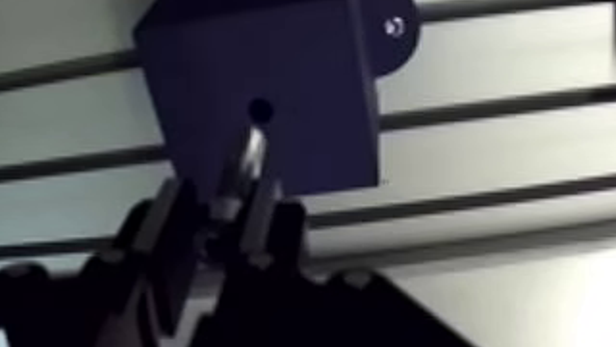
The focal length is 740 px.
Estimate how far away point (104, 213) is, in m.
0.365
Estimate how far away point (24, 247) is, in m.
0.383
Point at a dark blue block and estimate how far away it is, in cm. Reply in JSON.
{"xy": [251, 54], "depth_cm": 24.5}
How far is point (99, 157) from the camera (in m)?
0.356
